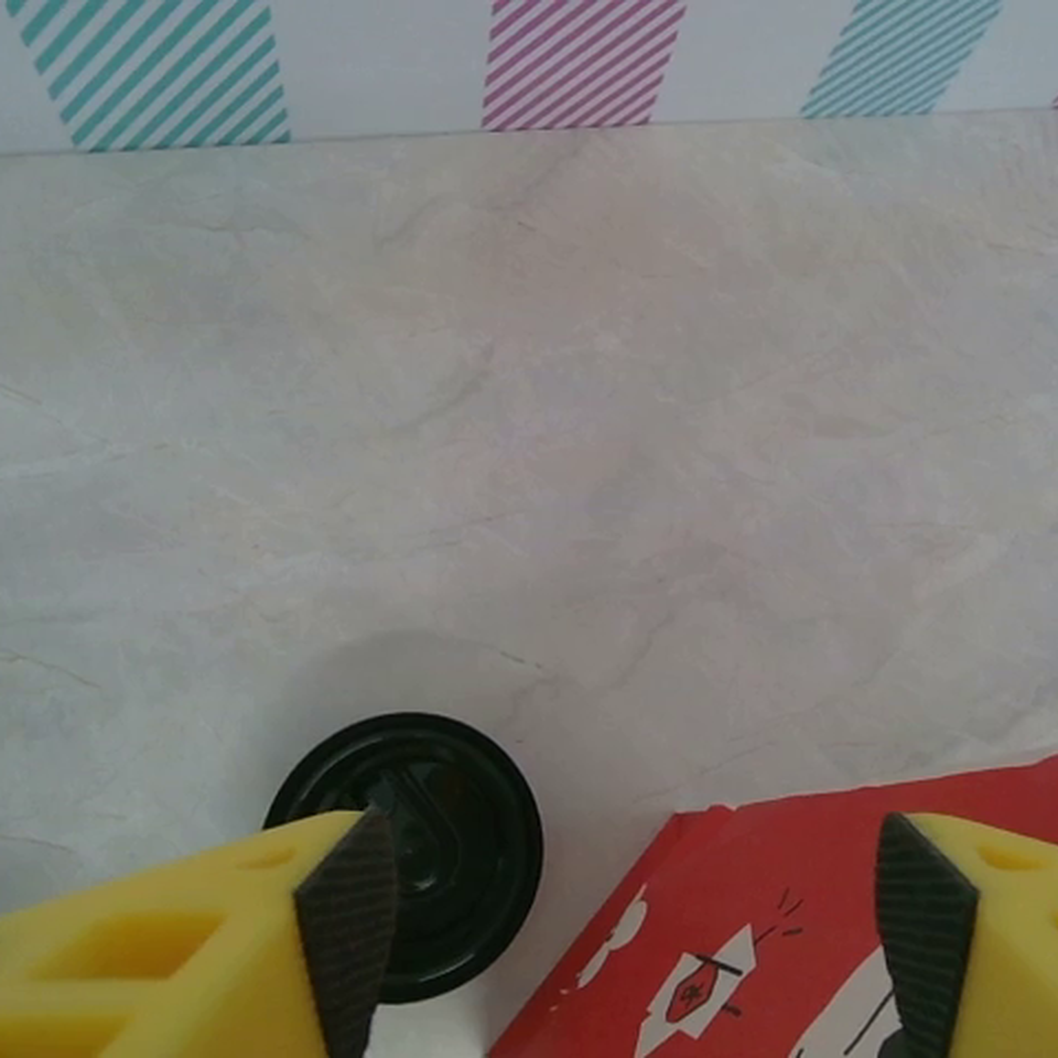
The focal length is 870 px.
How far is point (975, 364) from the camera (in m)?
0.446
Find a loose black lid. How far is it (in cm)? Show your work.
Position in the image: (411, 847)
Edges: (347, 728), (496, 957)
Size in pixels = sqrt((496 - 347)**2 + (957 - 728)**2) = 273 px
Physical size ~ 9.0 cm
Distance = focal length * physical size / size in pixels = 870 * 9.0 / 273 = 28.7 cm
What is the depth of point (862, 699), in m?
0.372
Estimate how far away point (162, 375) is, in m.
0.345
